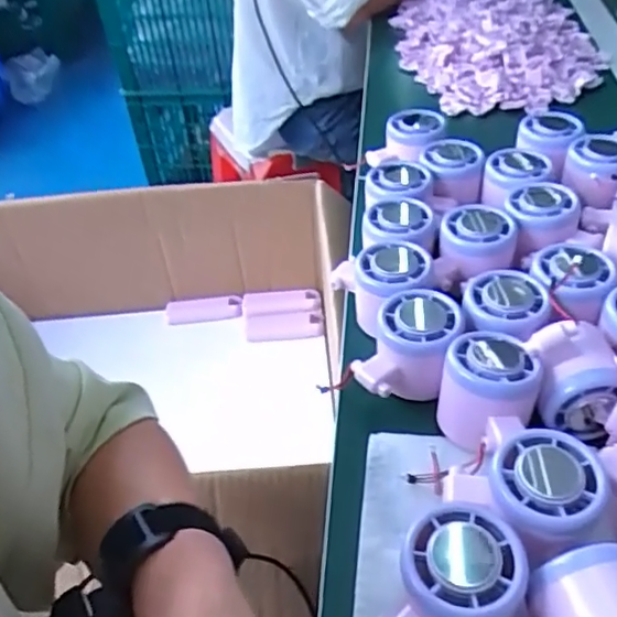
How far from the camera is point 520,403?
0.371 meters

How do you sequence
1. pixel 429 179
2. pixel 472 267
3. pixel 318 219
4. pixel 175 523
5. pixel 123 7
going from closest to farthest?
1. pixel 175 523
2. pixel 472 267
3. pixel 429 179
4. pixel 318 219
5. pixel 123 7

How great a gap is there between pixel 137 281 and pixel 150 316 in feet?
0.187

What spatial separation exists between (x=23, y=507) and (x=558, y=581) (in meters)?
0.232

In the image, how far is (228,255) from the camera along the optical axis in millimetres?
929

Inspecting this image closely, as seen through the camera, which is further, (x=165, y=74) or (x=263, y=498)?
(x=165, y=74)

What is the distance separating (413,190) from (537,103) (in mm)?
285

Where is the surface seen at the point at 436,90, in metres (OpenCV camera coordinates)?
(0.158, -0.268, 0.806)

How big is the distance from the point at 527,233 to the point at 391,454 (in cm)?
20.0

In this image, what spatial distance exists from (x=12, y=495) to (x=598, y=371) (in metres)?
0.309

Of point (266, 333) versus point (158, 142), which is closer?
point (266, 333)

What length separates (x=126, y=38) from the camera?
1784 mm

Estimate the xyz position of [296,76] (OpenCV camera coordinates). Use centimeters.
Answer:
(-2.0, -40.1, 113.4)

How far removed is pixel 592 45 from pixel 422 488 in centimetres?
67.5

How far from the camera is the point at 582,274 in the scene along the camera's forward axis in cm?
43.1

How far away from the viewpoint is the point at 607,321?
415 mm

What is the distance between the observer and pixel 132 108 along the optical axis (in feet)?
6.195

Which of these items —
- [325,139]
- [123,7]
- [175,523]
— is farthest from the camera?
[123,7]

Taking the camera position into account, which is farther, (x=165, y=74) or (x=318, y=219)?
(x=165, y=74)

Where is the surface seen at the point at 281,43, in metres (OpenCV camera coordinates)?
(-0.046, -0.449, 1.110)

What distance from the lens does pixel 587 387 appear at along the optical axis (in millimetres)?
373

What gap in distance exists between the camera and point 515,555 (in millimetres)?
294

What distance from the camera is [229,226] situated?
913 mm
